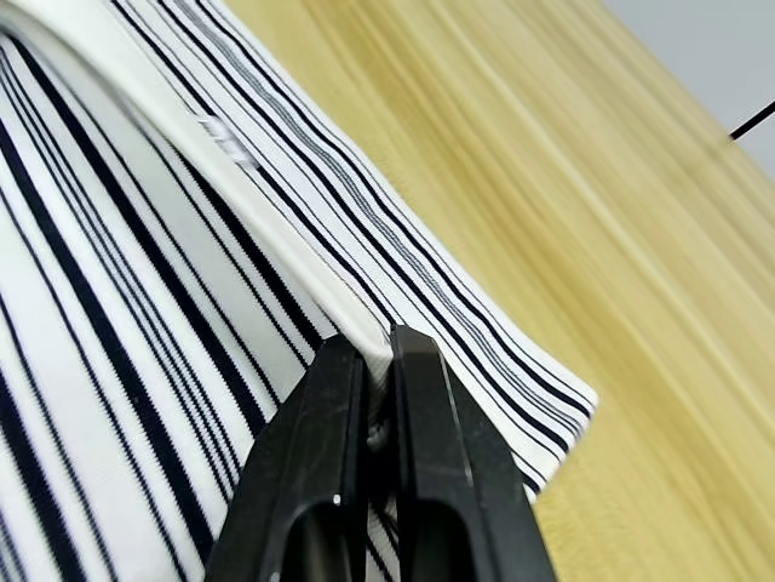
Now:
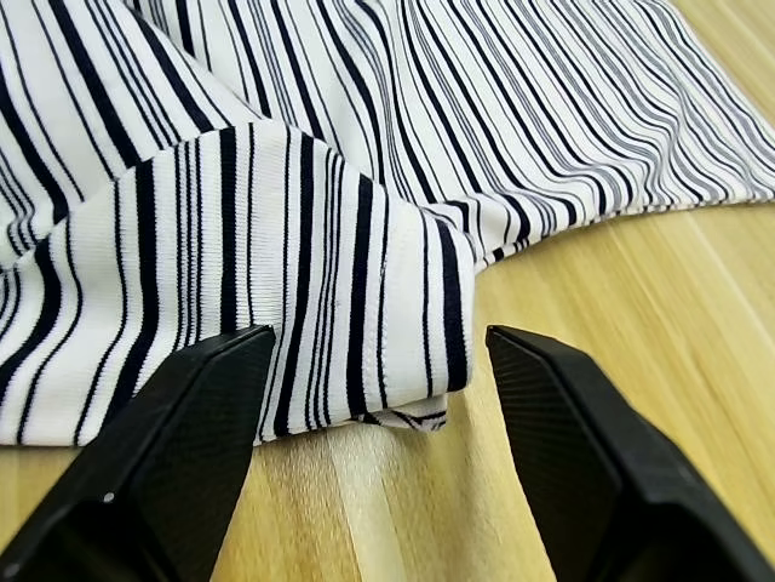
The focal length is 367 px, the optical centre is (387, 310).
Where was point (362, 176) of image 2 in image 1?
moved
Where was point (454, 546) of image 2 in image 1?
out of view
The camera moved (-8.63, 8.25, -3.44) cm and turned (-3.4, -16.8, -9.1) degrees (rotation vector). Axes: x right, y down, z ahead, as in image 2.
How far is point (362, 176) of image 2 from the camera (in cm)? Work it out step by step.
Same point in image 1: it moved, so can't triangulate
Estimated depth ≈ 11.5 cm
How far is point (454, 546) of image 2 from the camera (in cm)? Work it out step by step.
Same point in image 1: out of view, so can't triangulate
Estimated depth ≈ 9.9 cm
